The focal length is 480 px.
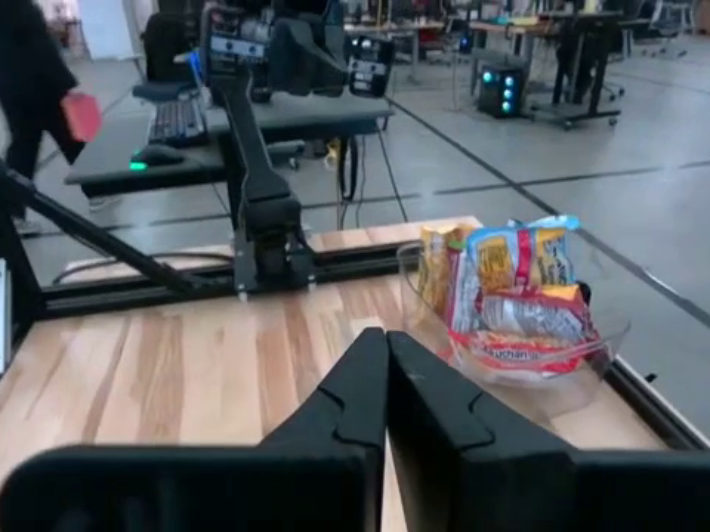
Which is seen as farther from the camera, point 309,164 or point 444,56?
point 444,56

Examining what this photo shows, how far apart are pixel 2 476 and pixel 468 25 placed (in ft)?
19.695

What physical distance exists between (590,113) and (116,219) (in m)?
4.515

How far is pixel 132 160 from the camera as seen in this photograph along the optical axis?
1.121 metres

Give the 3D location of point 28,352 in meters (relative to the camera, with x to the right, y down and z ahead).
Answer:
(-0.442, 0.117, 0.634)

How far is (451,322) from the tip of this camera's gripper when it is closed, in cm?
47.5

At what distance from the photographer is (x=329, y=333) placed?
664 millimetres

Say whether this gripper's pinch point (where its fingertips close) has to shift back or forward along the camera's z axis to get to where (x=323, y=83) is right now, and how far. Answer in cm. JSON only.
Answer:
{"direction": "forward", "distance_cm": 28.7}

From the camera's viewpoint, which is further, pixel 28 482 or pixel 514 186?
pixel 514 186

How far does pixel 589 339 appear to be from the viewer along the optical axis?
499mm

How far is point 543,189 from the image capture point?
3.481 meters

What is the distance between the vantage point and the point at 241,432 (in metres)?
0.516

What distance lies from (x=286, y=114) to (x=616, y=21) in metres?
4.593

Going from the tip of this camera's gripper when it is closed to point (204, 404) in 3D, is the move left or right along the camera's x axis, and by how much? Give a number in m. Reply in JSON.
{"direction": "left", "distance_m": 0.182}

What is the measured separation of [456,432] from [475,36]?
6.517m

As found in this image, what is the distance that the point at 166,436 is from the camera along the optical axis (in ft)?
1.675

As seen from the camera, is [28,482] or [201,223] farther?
[201,223]

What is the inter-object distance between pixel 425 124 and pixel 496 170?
1496 millimetres

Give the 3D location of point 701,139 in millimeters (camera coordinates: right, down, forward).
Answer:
(3091, -1128, 4342)

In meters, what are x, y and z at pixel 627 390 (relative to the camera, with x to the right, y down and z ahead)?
(0.308, 0.141, 0.547)

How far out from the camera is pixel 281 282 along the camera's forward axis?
742mm

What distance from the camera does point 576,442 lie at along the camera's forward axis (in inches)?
19.62

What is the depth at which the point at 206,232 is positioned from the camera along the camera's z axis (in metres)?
2.948

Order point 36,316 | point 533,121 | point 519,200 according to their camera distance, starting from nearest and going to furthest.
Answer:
point 36,316, point 519,200, point 533,121

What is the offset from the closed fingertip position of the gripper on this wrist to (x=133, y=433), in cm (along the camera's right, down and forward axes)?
(-24.9, 16.4, 40.6)

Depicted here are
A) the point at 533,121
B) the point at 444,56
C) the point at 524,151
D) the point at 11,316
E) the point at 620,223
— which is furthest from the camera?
the point at 444,56

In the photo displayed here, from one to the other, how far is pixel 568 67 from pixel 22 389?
219.34 inches
